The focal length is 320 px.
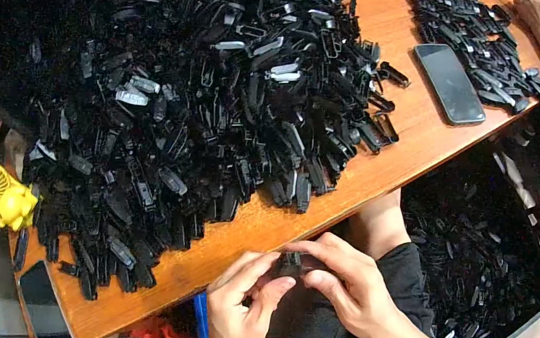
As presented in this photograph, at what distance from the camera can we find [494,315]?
576 millimetres

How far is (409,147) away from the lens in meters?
0.412

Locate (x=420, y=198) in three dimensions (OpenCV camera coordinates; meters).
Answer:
(0.394, 0.068, 0.754)

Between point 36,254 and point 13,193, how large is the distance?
0.110 meters

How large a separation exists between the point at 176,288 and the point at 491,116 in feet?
1.772

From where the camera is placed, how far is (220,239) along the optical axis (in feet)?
1.268

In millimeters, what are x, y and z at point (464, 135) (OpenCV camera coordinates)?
(294, -61, 414)

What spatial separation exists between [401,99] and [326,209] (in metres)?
0.214

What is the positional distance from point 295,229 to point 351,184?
3.66 inches

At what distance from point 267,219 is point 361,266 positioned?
0.530ft

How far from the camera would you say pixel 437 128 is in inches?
16.64

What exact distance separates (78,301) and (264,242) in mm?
296

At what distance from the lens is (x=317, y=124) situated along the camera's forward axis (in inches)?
15.46

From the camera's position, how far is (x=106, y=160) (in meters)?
0.383

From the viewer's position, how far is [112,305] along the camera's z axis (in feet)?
1.197

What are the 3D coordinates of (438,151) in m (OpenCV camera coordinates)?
(0.241, -0.031, 0.408)

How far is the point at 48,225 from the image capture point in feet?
1.331

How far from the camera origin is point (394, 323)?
0.246 meters
